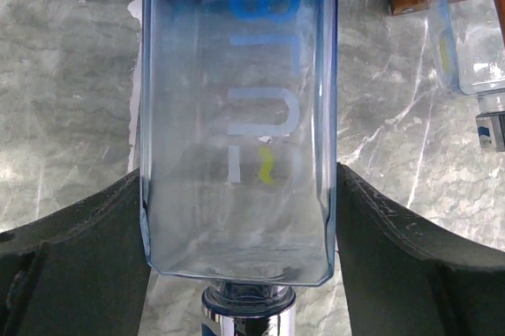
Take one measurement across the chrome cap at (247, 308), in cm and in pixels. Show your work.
Real span ≈ 3.0 cm
Edges: (202, 308), (295, 308)
Span in pixels = 295 − 202 = 93 px
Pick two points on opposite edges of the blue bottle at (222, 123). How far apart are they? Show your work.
Real span ≈ 6.2 cm
Edges: (139, 123), (336, 124)
Span in pixels = √((336 − 139)² + (124 − 123)²) = 197 px
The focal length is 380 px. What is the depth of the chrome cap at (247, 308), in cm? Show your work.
Depth = focal length × real span ÷ span in pixels = 380 × 3.0 ÷ 93 = 12.3 cm
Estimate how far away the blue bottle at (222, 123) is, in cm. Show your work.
Depth = focal length × real span ÷ span in pixels = 380 × 6.2 ÷ 197 = 12.0 cm
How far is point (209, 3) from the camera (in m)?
0.117
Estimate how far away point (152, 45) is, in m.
0.119
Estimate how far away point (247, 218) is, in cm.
11.6
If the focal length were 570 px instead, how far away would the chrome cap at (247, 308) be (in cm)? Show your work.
Depth = focal length × real span ÷ span in pixels = 570 × 3.0 ÷ 93 = 18.4 cm
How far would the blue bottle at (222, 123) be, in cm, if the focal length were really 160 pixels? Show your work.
Depth = focal length × real span ÷ span in pixels = 160 × 6.2 ÷ 197 = 5.0 cm
